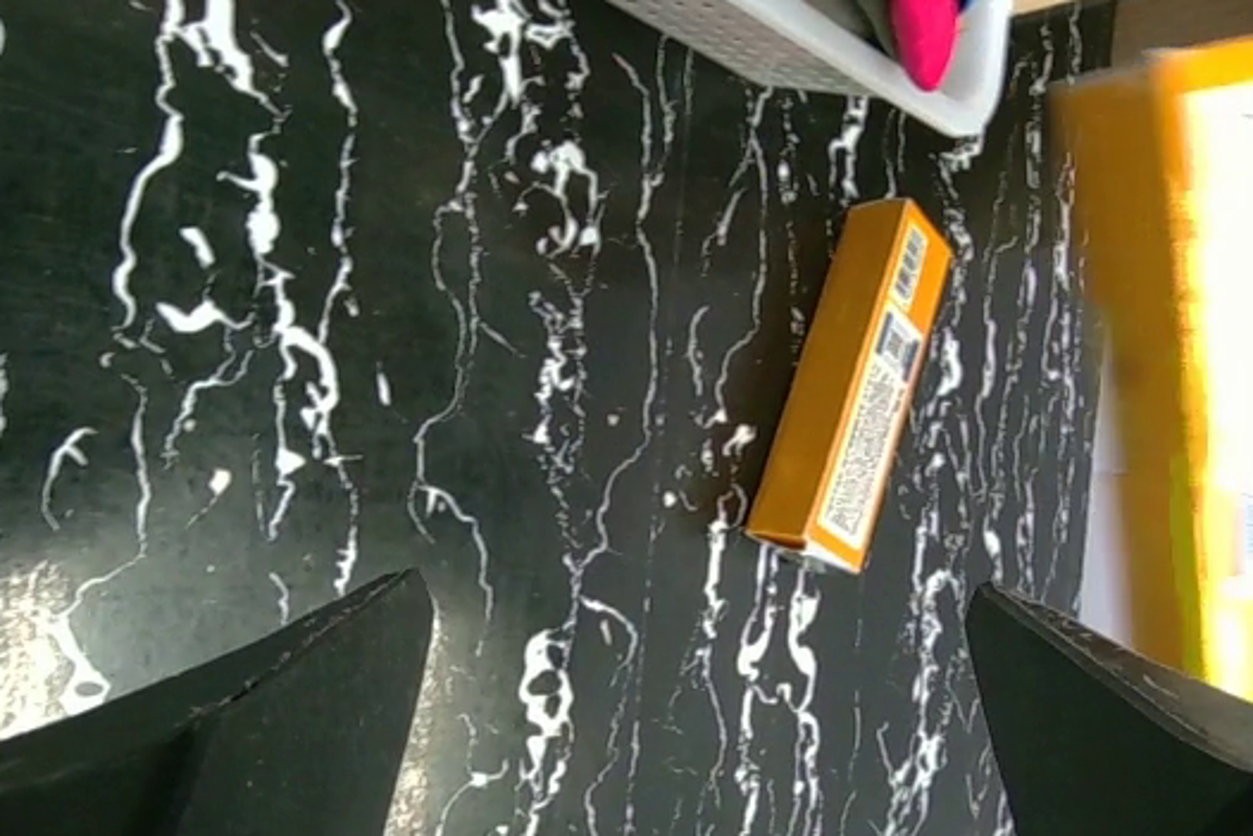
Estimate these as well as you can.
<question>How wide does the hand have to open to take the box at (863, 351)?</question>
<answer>57 mm</answer>
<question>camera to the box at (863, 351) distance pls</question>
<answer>448 mm</answer>
